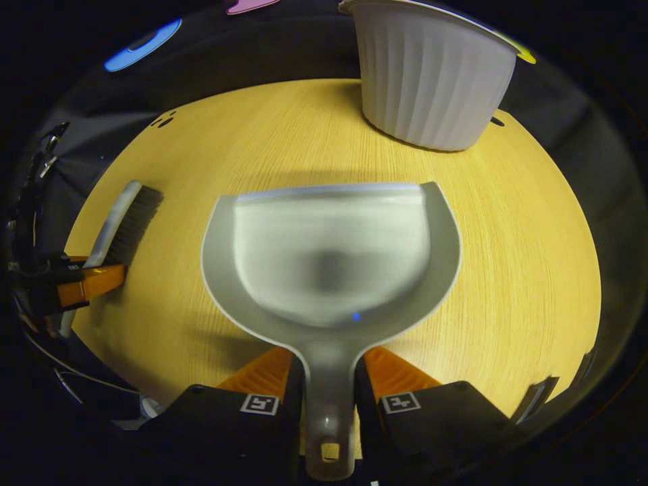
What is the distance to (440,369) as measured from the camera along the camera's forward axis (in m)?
0.121

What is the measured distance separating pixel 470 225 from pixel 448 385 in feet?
0.538

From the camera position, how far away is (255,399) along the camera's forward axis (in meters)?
0.061

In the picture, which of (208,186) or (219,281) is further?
(208,186)

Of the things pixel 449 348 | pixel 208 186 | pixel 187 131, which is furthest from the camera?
pixel 187 131

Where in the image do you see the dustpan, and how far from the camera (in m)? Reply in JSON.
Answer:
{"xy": [331, 256], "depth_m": 0.162}

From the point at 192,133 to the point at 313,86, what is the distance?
25.4 centimetres

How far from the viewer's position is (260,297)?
0.505 ft

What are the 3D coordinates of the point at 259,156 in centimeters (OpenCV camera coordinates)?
(-7.7, -11.8, 23.1)

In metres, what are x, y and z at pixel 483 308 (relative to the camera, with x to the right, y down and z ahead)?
(0.134, 0.061, 0.136)

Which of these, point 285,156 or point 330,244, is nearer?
point 330,244

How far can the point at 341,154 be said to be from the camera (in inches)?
8.60

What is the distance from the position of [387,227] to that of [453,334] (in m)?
0.112

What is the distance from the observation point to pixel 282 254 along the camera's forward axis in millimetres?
166

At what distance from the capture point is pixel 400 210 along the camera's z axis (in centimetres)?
16.8

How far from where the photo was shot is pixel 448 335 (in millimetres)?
132

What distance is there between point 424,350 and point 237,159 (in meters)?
0.295

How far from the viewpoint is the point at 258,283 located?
0.159m
